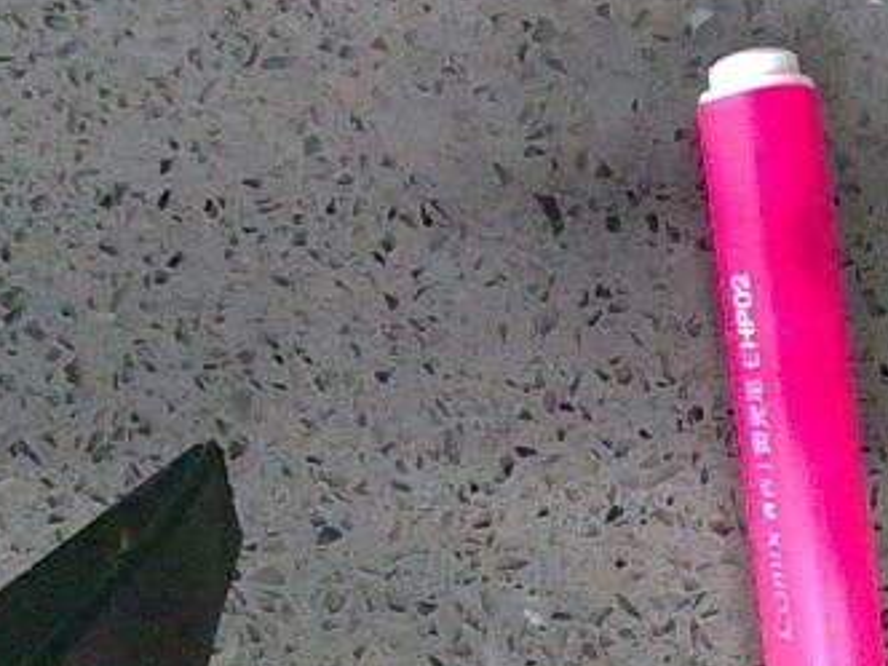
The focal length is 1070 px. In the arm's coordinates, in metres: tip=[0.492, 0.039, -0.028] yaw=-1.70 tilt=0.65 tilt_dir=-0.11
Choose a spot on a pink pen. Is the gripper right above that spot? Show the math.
Pink pen: pixel (798, 469)
Spot straight below the gripper: (630, 451)
Gap right in the image ≈ 0.019 m
Gap up in the image ≈ -0.002 m
Image right, in the arm's axes = (cos(yaw), sin(yaw)) = (cos(-1.70), sin(-1.70)) = (-0.129, -0.992)
Image up, in the arm's axes = (-sin(yaw), cos(yaw)) = (0.992, -0.129)
Move = gap right * image right + gap up * image up = 0.019 * (-0.129, -0.992) + (-0.002) * (0.992, -0.129) = (-0.004, -0.019) m
Target = tip + move = (0.492, 0.039) + (-0.004, -0.019) = (0.488, 0.020) m
Distance to move = sqrt((-0.004)^2 + (-0.019)^2) = 0.019 m
Lined up (within 0.02 m)? 0.019 < 0.02, so yes
